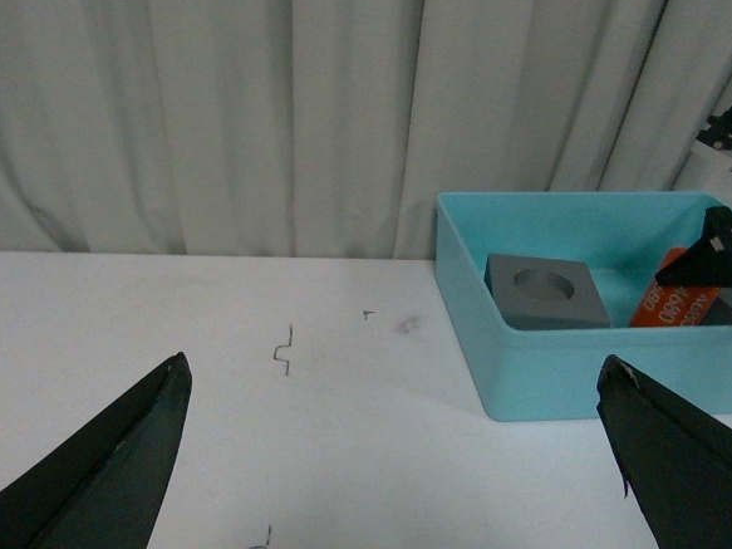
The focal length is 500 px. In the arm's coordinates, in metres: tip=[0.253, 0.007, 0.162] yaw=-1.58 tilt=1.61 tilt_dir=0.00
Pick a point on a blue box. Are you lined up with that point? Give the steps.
Blue box: at (540, 372)
Spot straight below the gripper: below the picture
Gap right in the picture ≈ 0.150 m
Gap up in the picture ≈ 0.211 m
Picture right, in the arm's axes = (cos(yaw), sin(yaw)) = (cos(-1.58), sin(-1.58)) = (-0.009, -1.000)
Picture up, in the arm's axes = (-sin(yaw), cos(yaw)) = (1.000, -0.009)
Move = gap right * picture right + gap up * picture up = 0.150 * (-0.009, -1.000) + 0.211 * (1.000, -0.009) = (0.210, -0.152) m
Target = tip + move = (0.253, 0.007) + (0.210, -0.152) = (0.463, -0.145) m
Distance to move = sqrt(0.210^2 + (-0.152)^2) = 0.259 m
Lined up (within 0.02 m)? 0.259 >= 0.02, so no
